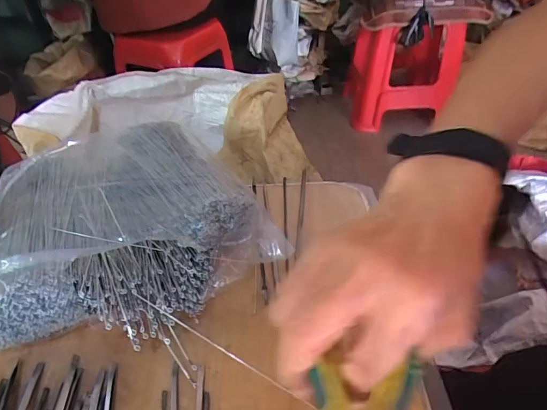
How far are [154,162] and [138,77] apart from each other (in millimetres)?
200

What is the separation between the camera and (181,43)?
1192 millimetres

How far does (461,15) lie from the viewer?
4.756 feet

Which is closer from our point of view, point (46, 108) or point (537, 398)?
point (537, 398)

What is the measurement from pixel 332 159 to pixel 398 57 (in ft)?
2.27

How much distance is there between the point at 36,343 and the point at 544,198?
2.385 ft

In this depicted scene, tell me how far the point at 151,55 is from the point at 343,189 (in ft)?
3.73

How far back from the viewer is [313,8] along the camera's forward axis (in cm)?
183.9

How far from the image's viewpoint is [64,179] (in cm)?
34.5

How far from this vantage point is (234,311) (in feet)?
1.01

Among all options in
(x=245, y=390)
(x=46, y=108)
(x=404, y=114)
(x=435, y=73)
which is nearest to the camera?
(x=245, y=390)

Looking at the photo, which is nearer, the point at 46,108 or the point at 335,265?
the point at 335,265

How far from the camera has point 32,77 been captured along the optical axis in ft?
4.30

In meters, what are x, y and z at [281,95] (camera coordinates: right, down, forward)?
(0.009, -0.130, 0.468)

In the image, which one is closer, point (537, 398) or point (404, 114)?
point (537, 398)

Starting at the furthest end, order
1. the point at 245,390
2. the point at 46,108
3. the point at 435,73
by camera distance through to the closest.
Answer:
the point at 435,73 > the point at 46,108 > the point at 245,390

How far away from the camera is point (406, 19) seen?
1509 mm

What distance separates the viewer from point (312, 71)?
1.99 meters

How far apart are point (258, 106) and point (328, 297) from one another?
31.2 cm

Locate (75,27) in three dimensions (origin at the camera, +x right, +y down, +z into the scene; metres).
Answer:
(-0.878, -0.789, 1.664)

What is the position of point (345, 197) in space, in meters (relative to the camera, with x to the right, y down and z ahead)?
(0.073, -0.008, 0.411)

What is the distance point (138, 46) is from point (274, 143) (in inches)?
40.96

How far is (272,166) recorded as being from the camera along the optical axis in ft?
1.48
